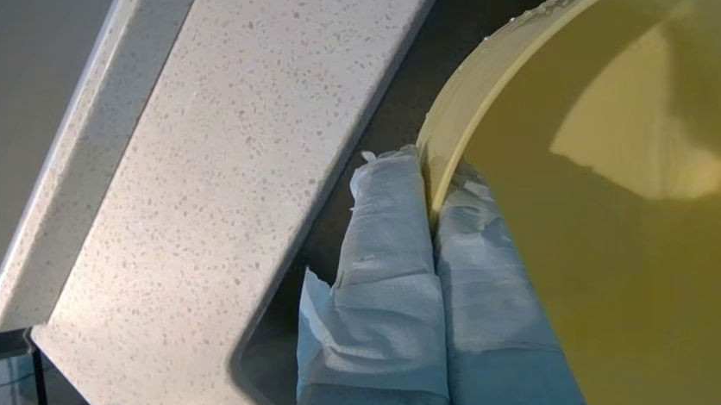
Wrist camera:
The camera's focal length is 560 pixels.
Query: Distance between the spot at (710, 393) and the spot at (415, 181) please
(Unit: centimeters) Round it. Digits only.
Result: 12
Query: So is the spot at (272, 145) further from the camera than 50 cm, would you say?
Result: No.
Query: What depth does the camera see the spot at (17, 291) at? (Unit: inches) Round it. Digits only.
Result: 16
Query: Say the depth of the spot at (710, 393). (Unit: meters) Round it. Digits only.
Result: 0.16
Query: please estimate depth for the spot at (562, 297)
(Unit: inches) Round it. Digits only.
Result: 7
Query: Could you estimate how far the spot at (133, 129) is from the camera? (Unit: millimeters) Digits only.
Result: 412
